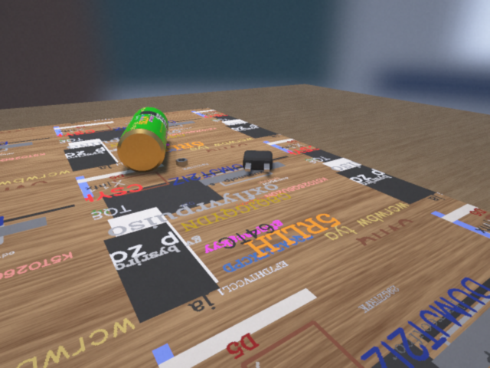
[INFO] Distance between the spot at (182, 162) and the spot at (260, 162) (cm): 9.7
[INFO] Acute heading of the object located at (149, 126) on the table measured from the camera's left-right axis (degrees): 80
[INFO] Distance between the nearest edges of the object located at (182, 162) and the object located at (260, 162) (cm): 7.0
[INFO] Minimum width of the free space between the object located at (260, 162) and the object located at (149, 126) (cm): 9.2
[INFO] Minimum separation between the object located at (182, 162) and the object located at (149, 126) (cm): 1.5
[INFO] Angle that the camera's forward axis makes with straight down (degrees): 66
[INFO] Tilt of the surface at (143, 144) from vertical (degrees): 0
